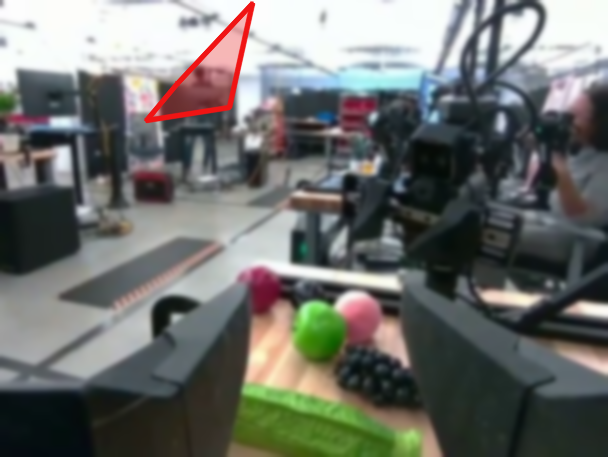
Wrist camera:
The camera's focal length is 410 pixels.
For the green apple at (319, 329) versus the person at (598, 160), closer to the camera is the green apple.
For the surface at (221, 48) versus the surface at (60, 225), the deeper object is the surface at (221, 48).
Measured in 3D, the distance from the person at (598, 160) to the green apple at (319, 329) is 1.54 meters.
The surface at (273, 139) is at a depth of 5.91 meters.
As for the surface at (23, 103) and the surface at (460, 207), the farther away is the surface at (23, 103).
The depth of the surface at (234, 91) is 5.71 meters.
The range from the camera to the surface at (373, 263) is 2.73 meters.
